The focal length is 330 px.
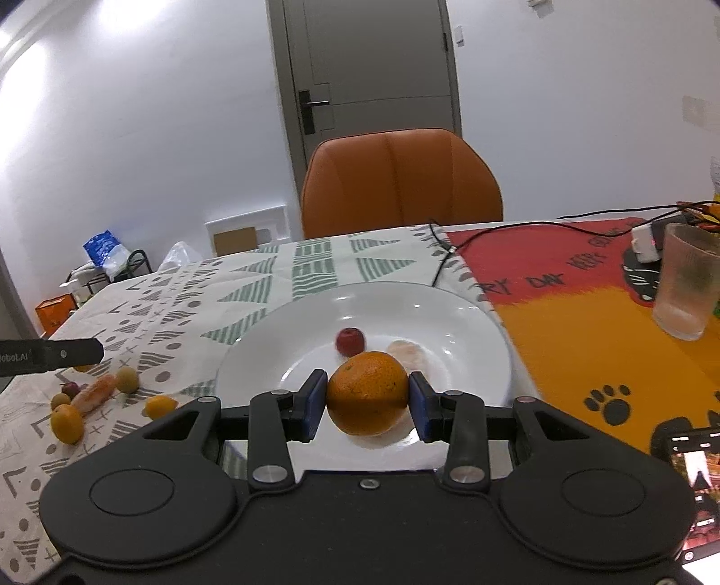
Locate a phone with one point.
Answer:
(693, 468)

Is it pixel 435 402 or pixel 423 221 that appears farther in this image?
pixel 423 221

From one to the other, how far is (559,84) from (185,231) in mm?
1857

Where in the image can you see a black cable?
(439,272)

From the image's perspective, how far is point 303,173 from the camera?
1.600 m

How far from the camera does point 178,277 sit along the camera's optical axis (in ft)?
1.629

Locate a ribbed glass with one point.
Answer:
(686, 288)

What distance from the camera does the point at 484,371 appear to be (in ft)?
0.682

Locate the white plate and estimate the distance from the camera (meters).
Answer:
(450, 311), 0.267 meters

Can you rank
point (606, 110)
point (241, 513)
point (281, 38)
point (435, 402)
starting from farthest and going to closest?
point (281, 38), point (606, 110), point (435, 402), point (241, 513)

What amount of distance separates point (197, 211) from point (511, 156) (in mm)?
1566

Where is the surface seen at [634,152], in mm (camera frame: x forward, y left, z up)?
(529, -600, 327)

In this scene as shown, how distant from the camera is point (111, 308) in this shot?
441 millimetres

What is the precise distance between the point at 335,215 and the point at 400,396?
63.8 cm

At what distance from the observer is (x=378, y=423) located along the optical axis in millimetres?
121

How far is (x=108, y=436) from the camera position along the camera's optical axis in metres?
0.212

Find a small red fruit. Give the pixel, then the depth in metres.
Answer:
(350, 341), 0.270 metres

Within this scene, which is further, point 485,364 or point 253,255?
point 253,255

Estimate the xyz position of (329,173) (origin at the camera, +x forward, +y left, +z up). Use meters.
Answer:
(0.716, 0.091, 0.278)

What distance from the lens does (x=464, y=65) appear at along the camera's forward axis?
4.226 feet

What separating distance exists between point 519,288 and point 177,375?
1.221 feet

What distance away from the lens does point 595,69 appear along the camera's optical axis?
0.544 m
